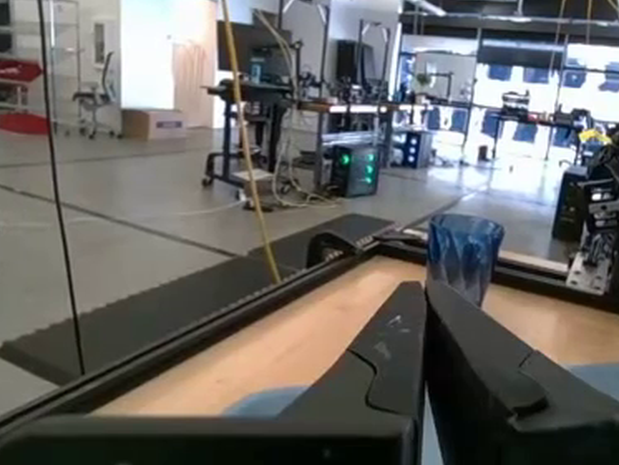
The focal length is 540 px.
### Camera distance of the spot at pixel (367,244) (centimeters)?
82 cm

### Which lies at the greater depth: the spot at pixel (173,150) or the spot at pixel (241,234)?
the spot at pixel (173,150)

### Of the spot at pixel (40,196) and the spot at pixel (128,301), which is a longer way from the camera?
the spot at pixel (40,196)

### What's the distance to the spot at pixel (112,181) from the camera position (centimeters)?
505 cm

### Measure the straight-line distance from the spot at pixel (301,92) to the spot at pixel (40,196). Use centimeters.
247 cm

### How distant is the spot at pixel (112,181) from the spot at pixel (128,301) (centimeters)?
261 cm

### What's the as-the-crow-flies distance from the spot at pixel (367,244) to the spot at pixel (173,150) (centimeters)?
588 cm

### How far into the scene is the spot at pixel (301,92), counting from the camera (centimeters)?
538 cm

